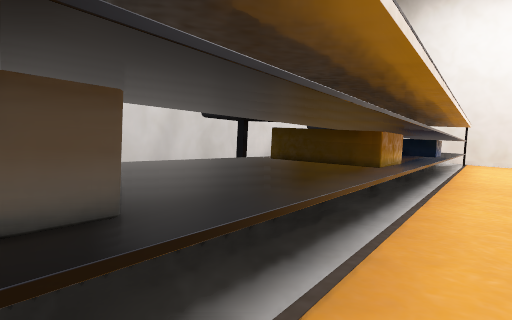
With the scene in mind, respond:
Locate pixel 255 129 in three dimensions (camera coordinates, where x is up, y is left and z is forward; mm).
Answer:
(361, 6, 4511)

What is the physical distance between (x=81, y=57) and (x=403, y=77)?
6.062 feet

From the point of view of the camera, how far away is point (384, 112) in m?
1.302

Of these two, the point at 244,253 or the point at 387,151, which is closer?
the point at 244,253

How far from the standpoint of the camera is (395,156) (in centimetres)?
216.8

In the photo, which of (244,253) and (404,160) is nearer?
(244,253)

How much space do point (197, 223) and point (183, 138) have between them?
299.2 centimetres

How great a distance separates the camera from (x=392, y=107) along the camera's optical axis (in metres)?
3.795

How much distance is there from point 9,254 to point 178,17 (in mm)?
977

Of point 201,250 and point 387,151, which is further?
point 387,151

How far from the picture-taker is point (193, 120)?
3.549m

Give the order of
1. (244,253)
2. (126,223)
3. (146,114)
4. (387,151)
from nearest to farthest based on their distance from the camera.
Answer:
(126,223)
(244,253)
(387,151)
(146,114)

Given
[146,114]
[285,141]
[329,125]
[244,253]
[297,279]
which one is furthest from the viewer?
[146,114]

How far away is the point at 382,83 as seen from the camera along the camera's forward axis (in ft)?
7.511

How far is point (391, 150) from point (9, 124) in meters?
1.934

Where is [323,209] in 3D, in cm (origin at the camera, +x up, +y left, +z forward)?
(-25.6, -35.0, 197.6)

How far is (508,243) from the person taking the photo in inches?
56.47

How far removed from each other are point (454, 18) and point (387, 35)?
8.045 meters

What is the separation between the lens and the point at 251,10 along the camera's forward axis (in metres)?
1.081

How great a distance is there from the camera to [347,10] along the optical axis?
3.410 feet

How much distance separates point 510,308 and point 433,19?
8.644 m

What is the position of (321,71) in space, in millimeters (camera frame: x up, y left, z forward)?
(462, -342, 1993)

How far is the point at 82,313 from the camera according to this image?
74.1 cm
